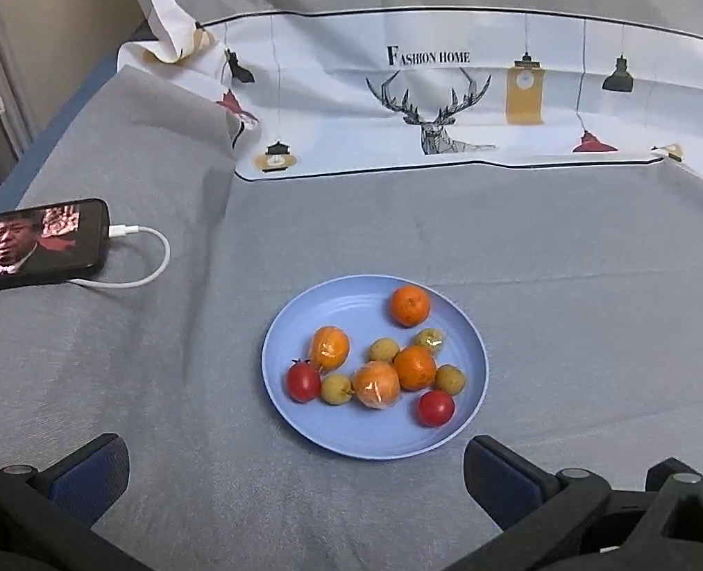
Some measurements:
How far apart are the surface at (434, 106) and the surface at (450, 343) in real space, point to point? Taking depth into account, the surface at (434, 106) and the surface at (450, 343) are 424 mm apart.
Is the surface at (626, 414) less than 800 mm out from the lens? yes
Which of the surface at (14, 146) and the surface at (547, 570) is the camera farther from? Between the surface at (14, 146) and the surface at (547, 570), the object deeper in the scene is the surface at (14, 146).
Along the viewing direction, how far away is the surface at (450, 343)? The distance between the lens and the surface at (450, 343) is 475 mm.
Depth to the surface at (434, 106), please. The surface at (434, 106) is at a depth of 745 mm.
